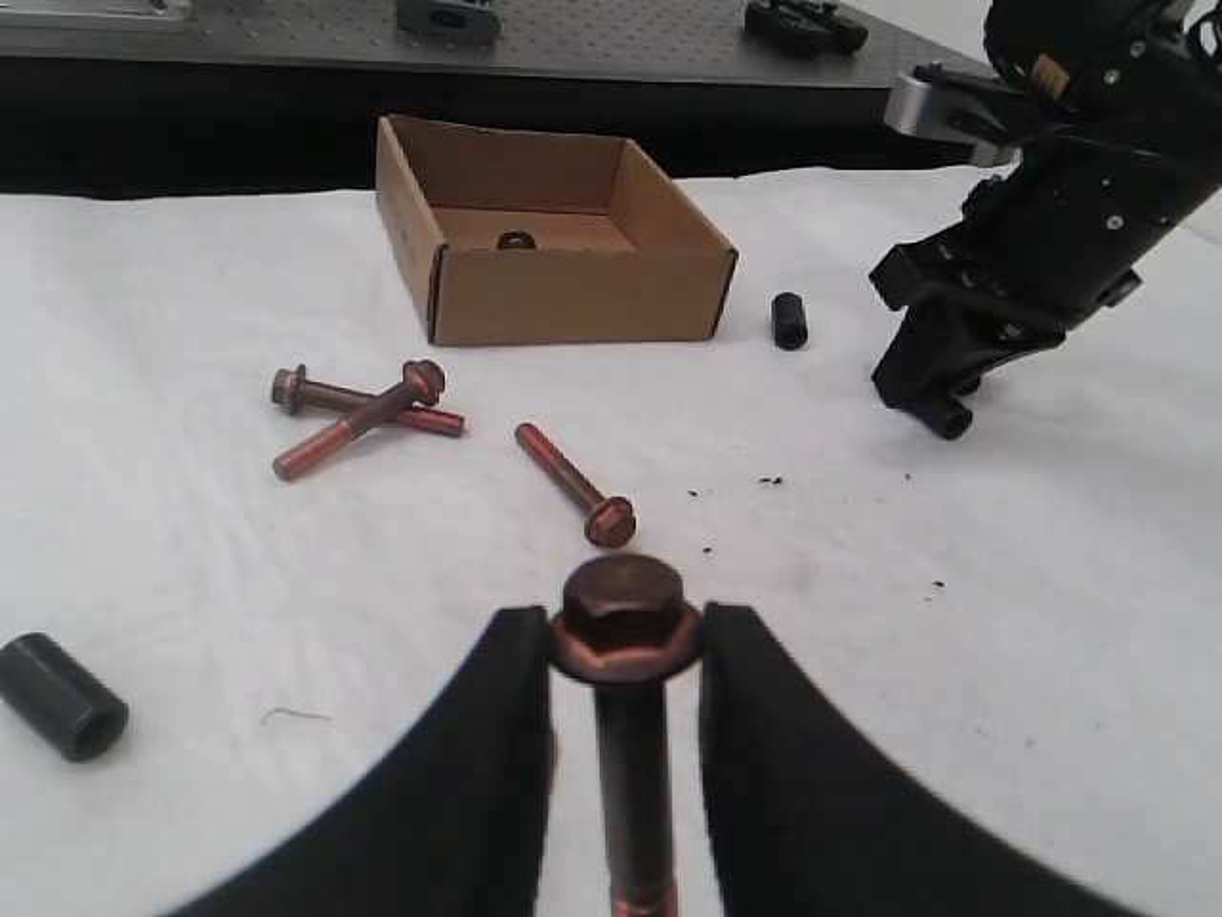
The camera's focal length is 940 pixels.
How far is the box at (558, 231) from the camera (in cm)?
47.3
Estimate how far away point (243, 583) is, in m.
0.292
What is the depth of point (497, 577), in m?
0.314
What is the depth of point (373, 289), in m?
0.453
